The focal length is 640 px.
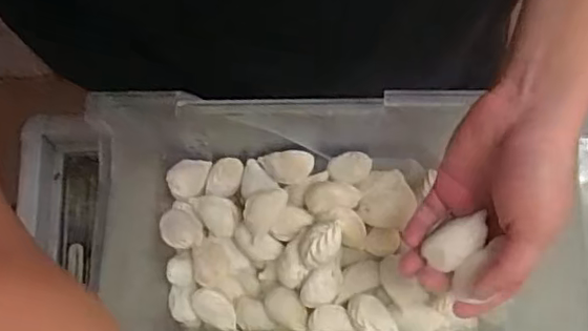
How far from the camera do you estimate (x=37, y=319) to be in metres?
0.325

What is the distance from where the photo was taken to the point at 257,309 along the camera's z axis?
1.867 ft

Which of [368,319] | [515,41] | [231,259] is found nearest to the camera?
[515,41]

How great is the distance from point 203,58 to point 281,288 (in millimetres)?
212

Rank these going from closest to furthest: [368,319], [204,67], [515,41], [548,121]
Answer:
[548,121] < [515,41] < [204,67] < [368,319]

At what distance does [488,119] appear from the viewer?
401 millimetres

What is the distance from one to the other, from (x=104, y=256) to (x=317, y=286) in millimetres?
173

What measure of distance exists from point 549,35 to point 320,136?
205mm

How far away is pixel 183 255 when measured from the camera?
0.579 meters

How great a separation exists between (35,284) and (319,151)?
28.8 centimetres

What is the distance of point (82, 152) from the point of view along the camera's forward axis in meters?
0.696

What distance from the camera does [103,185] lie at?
0.469 meters

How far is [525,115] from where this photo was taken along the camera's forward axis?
1.247 feet

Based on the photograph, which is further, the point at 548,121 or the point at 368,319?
the point at 368,319

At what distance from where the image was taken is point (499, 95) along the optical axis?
39.7 centimetres

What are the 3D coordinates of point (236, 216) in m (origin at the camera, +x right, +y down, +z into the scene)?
(-0.051, 0.046, 0.570)

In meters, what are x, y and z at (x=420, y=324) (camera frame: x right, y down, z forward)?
(0.106, 0.133, 0.524)

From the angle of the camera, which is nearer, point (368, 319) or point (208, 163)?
point (368, 319)

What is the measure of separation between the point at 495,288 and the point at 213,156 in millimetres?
307

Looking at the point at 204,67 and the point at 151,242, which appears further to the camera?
the point at 151,242

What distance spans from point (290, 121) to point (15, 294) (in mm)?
243

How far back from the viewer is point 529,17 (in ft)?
1.333

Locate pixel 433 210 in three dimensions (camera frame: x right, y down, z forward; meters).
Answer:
(0.102, 0.033, 0.459)
